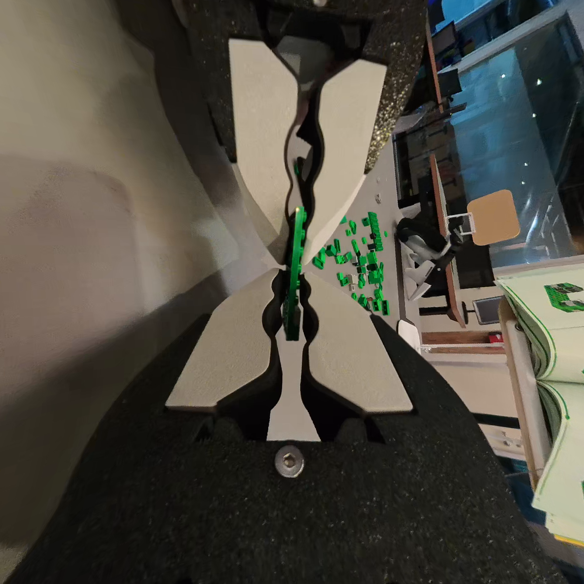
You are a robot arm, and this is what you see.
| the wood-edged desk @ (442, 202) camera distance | 70.5 in |
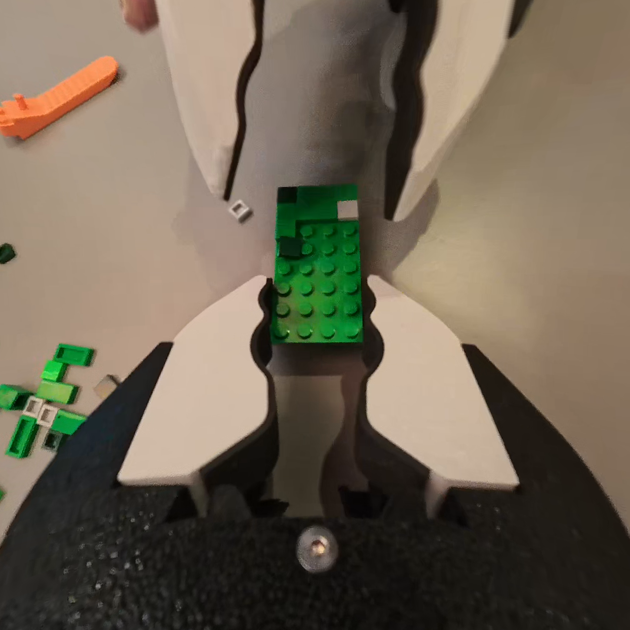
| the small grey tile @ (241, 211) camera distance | 6.4 in |
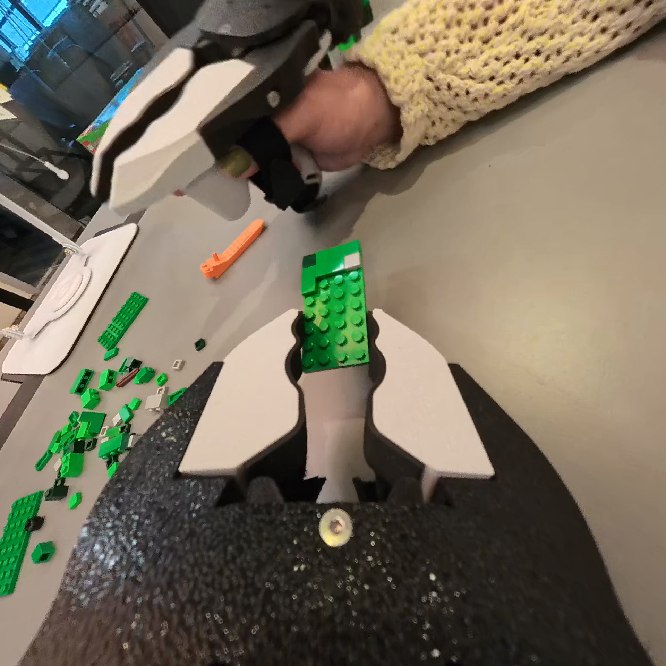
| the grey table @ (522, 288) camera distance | 5.5 in |
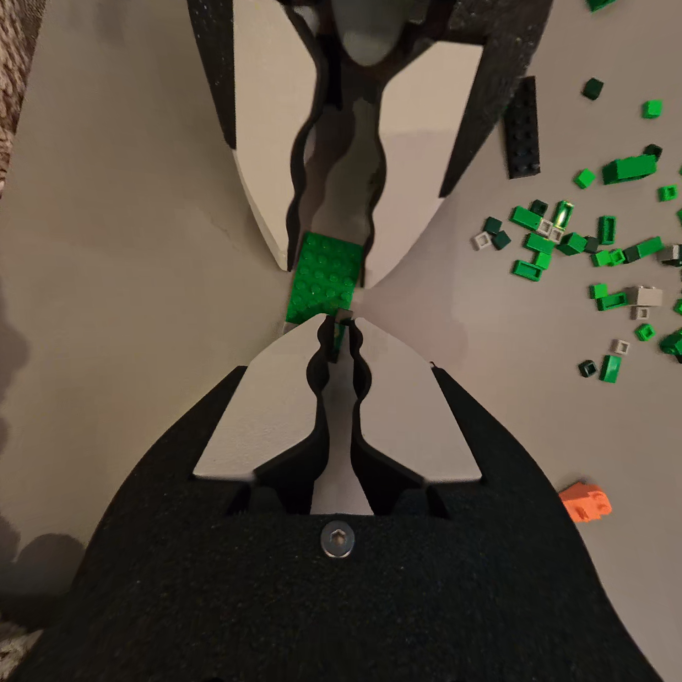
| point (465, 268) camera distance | 6.5 in |
